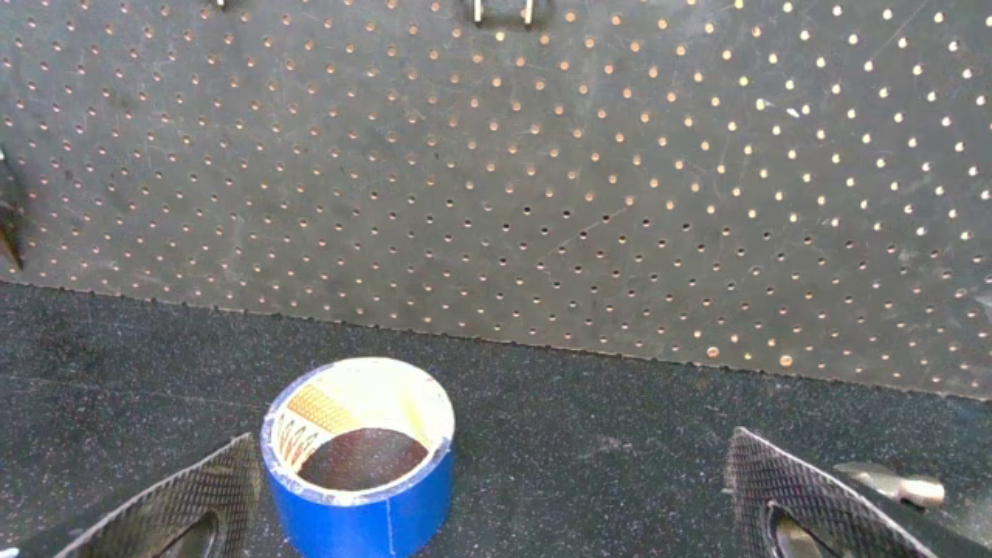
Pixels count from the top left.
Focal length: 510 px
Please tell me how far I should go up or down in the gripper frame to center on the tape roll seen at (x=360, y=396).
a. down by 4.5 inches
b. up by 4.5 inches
a
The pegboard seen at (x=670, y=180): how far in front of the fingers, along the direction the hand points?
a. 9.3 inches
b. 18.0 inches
a
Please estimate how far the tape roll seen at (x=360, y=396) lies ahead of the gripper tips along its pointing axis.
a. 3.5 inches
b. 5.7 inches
b
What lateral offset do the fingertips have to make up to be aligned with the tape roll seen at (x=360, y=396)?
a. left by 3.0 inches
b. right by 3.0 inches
a
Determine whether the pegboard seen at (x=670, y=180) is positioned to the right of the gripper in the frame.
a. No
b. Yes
b
